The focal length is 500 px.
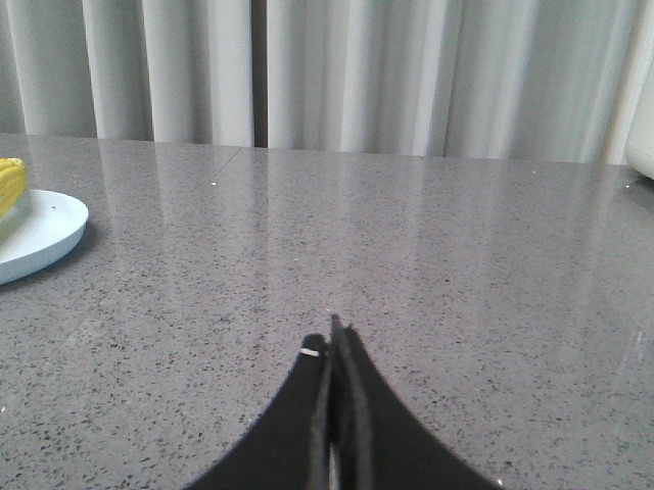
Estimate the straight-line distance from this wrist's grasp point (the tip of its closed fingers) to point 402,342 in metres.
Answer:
0.194

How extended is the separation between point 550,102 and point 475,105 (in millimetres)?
107

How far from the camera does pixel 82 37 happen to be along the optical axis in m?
0.744

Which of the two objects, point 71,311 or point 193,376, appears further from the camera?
point 71,311

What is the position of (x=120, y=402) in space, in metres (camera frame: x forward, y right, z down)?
(0.244, -0.098, 0.082)

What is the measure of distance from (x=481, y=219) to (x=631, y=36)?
16.10 inches

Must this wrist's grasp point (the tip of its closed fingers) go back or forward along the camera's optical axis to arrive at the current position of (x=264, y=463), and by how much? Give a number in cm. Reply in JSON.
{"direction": "back", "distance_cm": 5.0}

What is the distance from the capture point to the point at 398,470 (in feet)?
0.210

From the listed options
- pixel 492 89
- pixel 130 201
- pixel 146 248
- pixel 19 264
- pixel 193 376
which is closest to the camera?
pixel 193 376

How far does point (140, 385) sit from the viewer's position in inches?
10.11

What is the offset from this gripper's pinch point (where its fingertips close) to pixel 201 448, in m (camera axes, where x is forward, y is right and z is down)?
(0.104, -0.056, 0.062)

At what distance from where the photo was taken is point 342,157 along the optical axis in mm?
732

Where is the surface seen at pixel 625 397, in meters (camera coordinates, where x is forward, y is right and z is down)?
(0.264, 0.157, 0.086)

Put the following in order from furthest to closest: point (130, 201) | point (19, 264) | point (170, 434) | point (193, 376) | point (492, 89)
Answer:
point (492, 89)
point (130, 201)
point (19, 264)
point (193, 376)
point (170, 434)

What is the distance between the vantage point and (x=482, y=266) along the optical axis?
0.407 meters

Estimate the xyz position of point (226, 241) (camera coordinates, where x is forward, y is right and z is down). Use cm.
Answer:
(43.0, -8.3, 0.7)

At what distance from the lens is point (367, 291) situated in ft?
1.176

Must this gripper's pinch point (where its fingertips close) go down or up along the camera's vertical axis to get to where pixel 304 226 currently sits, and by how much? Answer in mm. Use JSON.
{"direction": "up", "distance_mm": 39}

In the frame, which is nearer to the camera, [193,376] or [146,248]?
[193,376]

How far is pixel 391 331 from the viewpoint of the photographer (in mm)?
312

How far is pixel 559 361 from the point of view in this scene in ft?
0.954

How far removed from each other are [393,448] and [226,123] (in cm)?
74.5

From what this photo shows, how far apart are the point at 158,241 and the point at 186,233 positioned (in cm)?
2.7

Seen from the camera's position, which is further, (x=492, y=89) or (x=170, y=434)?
(x=492, y=89)

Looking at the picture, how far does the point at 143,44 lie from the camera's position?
0.747 m

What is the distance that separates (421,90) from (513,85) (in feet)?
0.426

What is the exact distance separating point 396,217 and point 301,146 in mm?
320
